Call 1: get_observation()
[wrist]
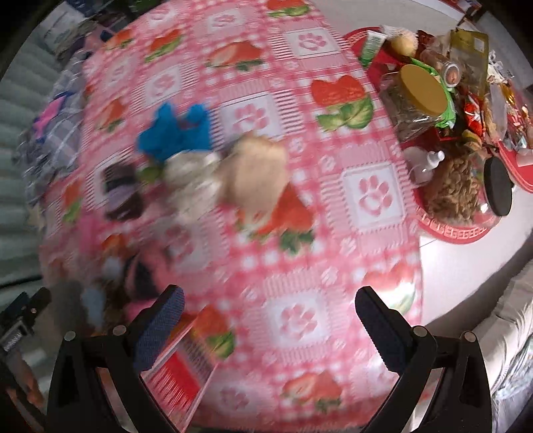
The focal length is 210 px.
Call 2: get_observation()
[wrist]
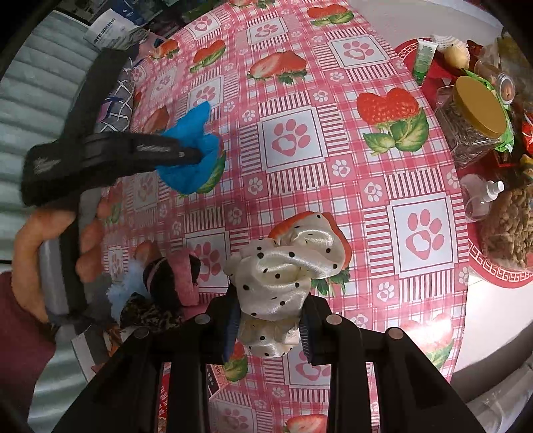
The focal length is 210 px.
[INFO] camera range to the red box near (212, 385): 18.9 centimetres
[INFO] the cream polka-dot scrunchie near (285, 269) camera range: 9.3 centimetres
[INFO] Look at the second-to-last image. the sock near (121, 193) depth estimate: 21.5 centimetres
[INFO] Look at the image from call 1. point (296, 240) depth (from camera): 20.4 centimetres
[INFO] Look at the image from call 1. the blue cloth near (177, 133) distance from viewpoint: 20.6 centimetres
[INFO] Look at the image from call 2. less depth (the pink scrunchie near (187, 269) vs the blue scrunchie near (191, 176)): the blue scrunchie
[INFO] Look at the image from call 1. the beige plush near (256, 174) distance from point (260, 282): 11.2 centimetres
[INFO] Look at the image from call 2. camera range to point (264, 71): 23.4 centimetres
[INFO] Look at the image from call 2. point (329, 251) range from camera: 10.8 centimetres
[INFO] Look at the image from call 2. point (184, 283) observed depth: 21.4 centimetres
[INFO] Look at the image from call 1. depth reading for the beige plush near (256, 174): 20.3 centimetres
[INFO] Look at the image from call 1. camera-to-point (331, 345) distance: 20.9 centimetres
